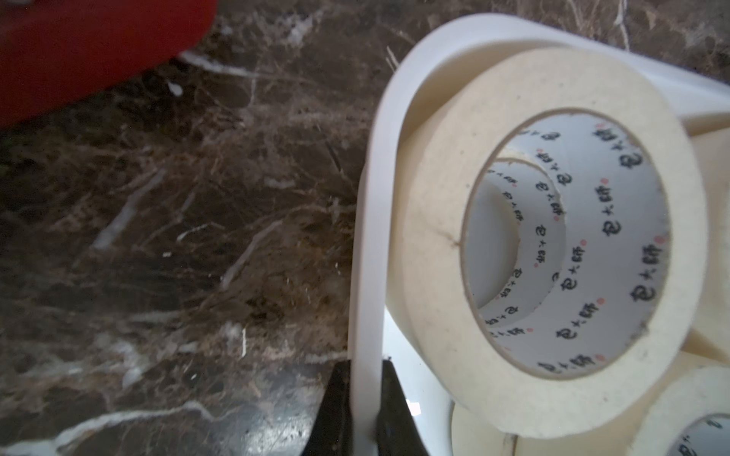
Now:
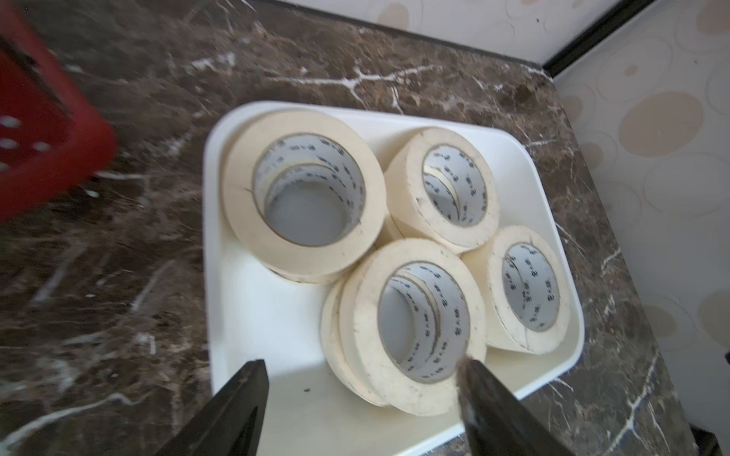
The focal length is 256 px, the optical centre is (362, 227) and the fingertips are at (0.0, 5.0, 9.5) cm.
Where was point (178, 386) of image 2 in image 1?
[271, 406]
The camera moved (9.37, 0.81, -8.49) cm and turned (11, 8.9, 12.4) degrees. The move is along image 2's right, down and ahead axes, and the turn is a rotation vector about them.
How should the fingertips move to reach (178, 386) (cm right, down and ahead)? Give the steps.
Same point in image 1: (271, 406)
Lens distortion: small
Without the rotation = (271, 406) rotated by (-11, -8.9, -12.4) degrees = (259, 534)
Parallax in y = 534 - 386 = 148 px
Pixels from centre = 534 - 227 = 307 px
Depth = (focal length * move down - pixels from centre * move ahead) / parallax = (256 * 0.81 - 307 * (-8.49)) / 148 = (207.36 - (-2606.43)) / 148 = 2813.79 / 148 = 19.0 cm
Right of the camera: about -13.6 cm
Down from the camera: about 11.0 cm
Offset = (right, down, depth) - fingertips = (-13.6, 11.0, 19.0) - (0.0, 5.0, 9.5) = (-13.6, 6.0, 9.5) cm
Would closing now pinch that exact spot? no
